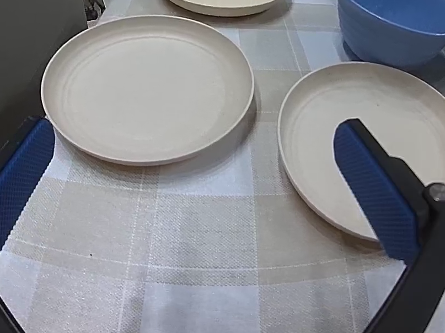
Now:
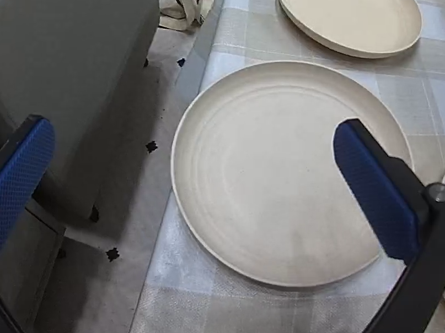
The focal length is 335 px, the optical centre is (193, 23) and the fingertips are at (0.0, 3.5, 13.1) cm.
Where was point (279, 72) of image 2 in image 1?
[143, 26]
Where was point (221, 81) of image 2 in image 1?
[93, 32]
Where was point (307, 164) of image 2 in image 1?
[163, 85]
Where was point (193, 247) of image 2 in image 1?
[59, 141]
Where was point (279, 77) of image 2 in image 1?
[142, 30]
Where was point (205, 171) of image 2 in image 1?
[72, 90]
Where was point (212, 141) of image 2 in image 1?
[80, 71]
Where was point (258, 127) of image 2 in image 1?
[120, 62]
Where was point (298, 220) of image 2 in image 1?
[148, 120]
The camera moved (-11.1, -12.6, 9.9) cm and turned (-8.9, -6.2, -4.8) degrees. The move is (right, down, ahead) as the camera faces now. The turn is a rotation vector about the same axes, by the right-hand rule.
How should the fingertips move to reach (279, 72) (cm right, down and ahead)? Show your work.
Same point in image 1: (143, 26)
Lens distortion: small
Without the rotation = (143, 26) rotated by (8.9, 6.2, 4.8) degrees = (181, -29)
Shift in y = -29 - 72 = -101 px
Pixels from centre = -29 - 23 = -52 px
Depth = (focal length * move down - pixels from centre * move ahead) / shift = (335 * (-12.6) - (-52) * 9.9) / (-101) = (-4221 - (-514.8)) / (-101) = -3706.2 / (-101) = 36.7 cm
Right of the camera: about 9.7 cm
Down from the camera: about 5.5 cm
Offset = (right, down, depth) - fingertips = (9.7, 5.5, 36.7) - (0.0, 3.5, 13.1) = (9.7, 2.0, 23.6) cm
If I closed now, would that point be between the fingertips? no
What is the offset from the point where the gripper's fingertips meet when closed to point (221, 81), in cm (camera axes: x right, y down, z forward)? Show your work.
Same point in image 1: (93, 32)
Lens distortion: small
Without the rotation = (93, 32) rotated by (8.9, 6.2, 4.8) degrees = (132, -27)
Shift in y = -27 - 81 = -108 px
Pixels from centre = -27 - 23 = -50 px
Depth = (focal length * move down - pixels from centre * move ahead) / shift = (335 * (-12.6) - (-50) * 9.9) / (-108) = (-4221 - (-495)) / (-108) = -3726 / (-108) = 34.5 cm
Right of the camera = (x - centre x) * depth / focal length = (221 - 193) * 34.5 / 335 = 2.9 cm
Down from the camera = (y - centre y) * depth / focal length = (81 - 23) * 34.5 / 335 = 6.0 cm
Offset = (right, down, depth) - fingertips = (2.9, 6.0, 34.5) - (0.0, 3.5, 13.1) = (2.9, 2.5, 21.4) cm
If I closed now, would that point be between the fingertips? no
